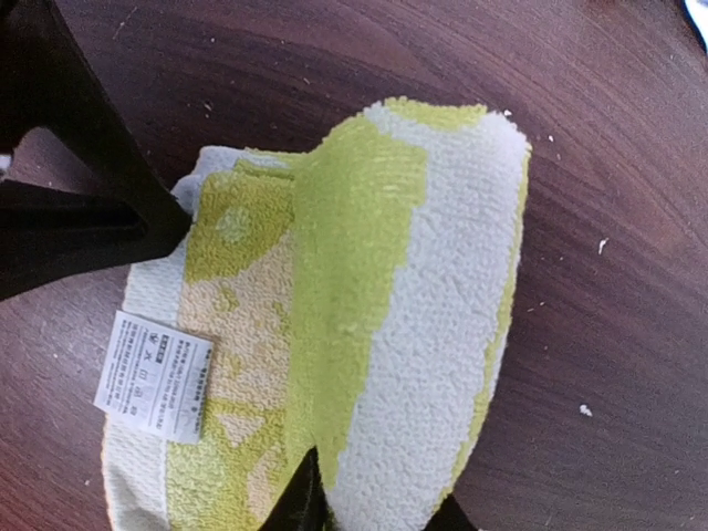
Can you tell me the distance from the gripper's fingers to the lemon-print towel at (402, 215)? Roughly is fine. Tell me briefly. 70 mm from the fingertips.
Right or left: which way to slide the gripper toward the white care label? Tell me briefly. I'd say left.
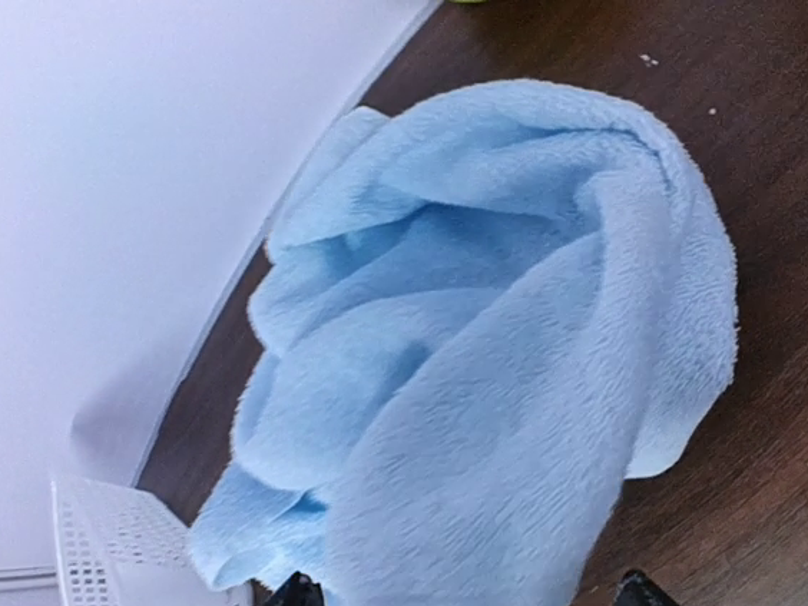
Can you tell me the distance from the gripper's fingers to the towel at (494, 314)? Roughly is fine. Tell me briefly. 66 mm from the fingertips.
